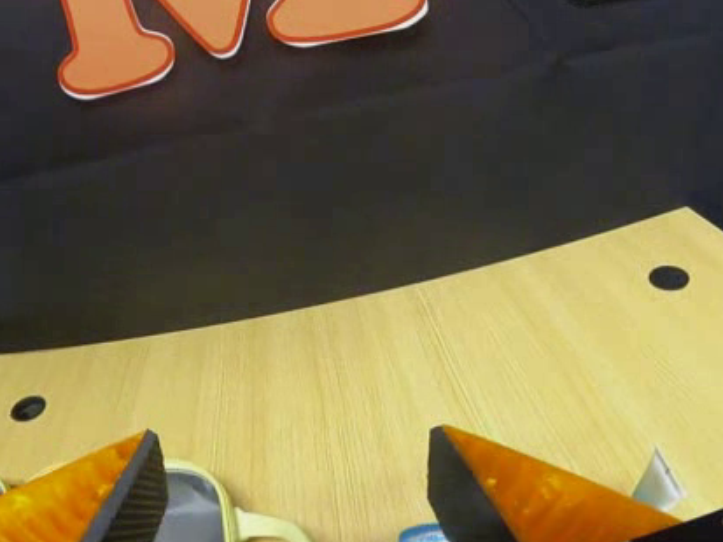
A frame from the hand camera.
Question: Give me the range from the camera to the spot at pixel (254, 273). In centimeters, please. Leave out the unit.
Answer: 65

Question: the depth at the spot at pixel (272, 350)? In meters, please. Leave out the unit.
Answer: 0.67

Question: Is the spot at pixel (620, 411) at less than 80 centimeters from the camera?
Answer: yes

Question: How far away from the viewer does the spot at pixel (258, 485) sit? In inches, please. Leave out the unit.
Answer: 20

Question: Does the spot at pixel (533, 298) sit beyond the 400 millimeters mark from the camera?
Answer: yes

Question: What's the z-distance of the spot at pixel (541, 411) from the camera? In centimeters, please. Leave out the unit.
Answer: 52

